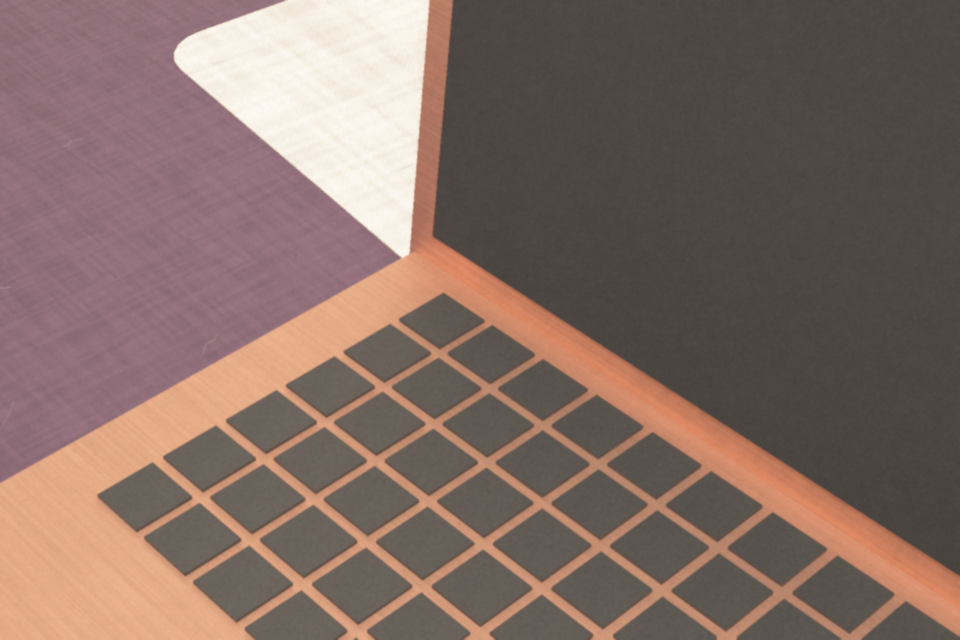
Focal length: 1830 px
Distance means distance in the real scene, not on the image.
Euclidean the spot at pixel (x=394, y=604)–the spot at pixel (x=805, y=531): 10 cm
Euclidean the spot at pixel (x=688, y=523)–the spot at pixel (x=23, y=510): 16 cm
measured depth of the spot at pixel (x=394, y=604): 41 cm
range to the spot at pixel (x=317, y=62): 61 cm
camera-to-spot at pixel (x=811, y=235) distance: 40 cm
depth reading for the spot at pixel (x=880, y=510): 41 cm
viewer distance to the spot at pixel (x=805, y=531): 42 cm
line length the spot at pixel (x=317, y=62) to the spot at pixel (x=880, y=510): 28 cm
